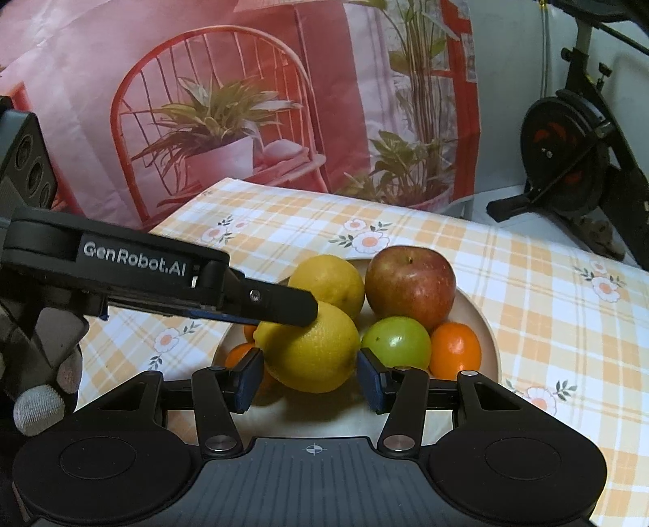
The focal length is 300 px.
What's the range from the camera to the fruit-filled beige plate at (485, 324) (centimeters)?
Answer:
It's 18.2 centimeters away.
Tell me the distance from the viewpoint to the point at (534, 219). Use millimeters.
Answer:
1012 millimeters from the camera.
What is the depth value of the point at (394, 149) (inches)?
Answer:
Around 26.9 inches.
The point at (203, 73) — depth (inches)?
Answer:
The camera is 17.3 inches from the point at (203, 73).
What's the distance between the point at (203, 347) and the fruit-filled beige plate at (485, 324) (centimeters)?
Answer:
Best guess: 23.2 centimeters.
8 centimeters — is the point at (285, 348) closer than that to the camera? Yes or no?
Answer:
no
